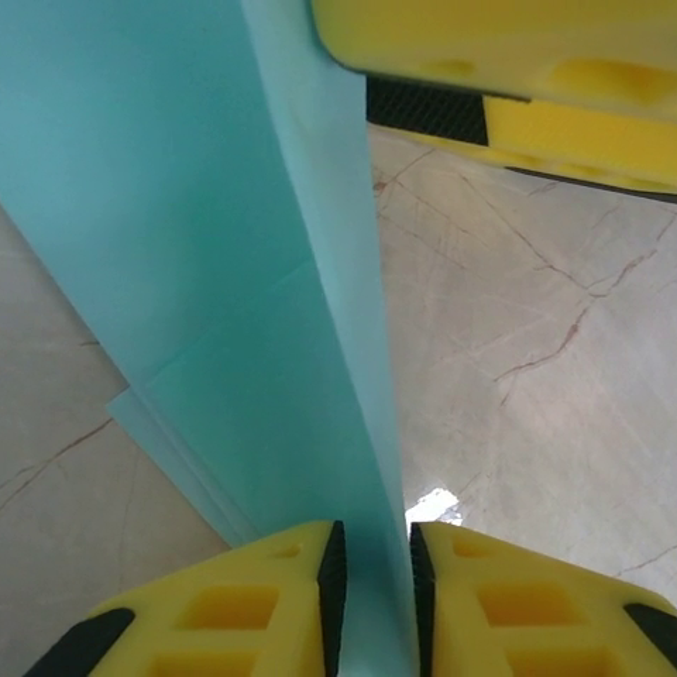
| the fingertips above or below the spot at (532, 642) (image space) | Above |
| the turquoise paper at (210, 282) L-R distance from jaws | Left: 2.5 centimeters |
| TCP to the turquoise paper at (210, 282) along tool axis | 1.3 centimeters |
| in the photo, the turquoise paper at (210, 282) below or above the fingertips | Above |
